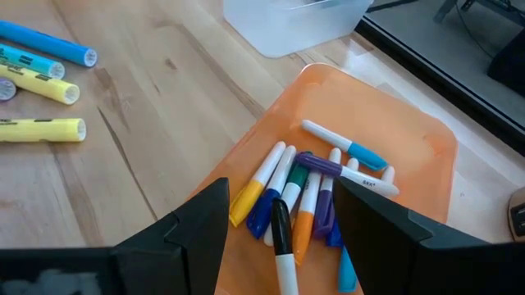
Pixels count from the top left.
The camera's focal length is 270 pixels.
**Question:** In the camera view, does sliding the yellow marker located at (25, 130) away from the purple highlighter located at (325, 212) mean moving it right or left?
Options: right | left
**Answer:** left

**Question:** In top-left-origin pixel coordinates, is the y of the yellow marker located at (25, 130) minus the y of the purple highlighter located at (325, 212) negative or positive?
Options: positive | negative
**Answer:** negative

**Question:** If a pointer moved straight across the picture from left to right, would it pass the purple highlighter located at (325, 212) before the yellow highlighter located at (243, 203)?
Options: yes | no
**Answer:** no

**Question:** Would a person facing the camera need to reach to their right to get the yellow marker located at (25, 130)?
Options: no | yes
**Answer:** yes

